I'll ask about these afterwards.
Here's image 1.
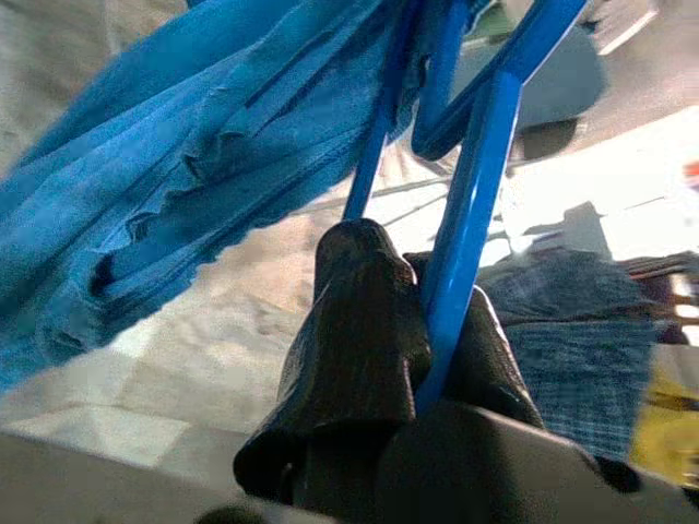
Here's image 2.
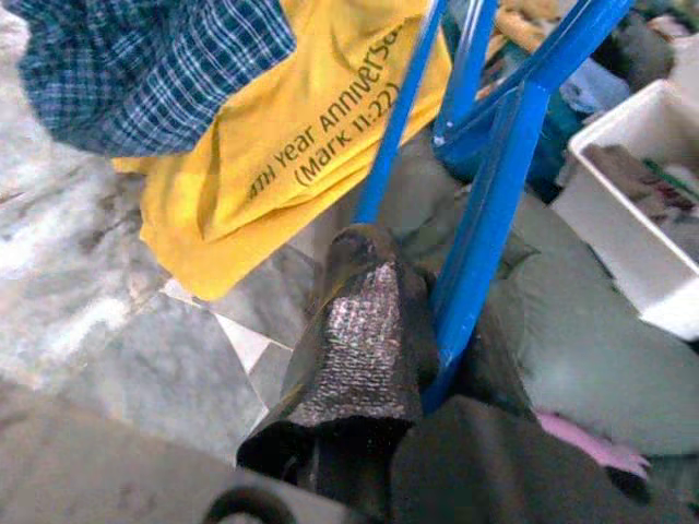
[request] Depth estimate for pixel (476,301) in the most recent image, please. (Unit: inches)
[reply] 2.7 in.
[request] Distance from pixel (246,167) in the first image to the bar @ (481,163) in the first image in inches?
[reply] 4.1 in.
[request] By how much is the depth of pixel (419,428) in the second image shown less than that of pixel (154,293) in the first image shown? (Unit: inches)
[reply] 5.1 in.
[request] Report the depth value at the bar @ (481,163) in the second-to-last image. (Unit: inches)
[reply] 2.7 in.
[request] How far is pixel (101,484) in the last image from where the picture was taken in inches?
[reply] 1.8 in.
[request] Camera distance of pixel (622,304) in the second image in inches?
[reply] 22.8 in.
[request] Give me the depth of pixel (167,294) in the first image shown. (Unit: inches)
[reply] 7.5 in.
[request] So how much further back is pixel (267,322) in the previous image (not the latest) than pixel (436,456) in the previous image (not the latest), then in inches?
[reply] 35.9 in.
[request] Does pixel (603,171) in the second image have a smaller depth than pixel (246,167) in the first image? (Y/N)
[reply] N.
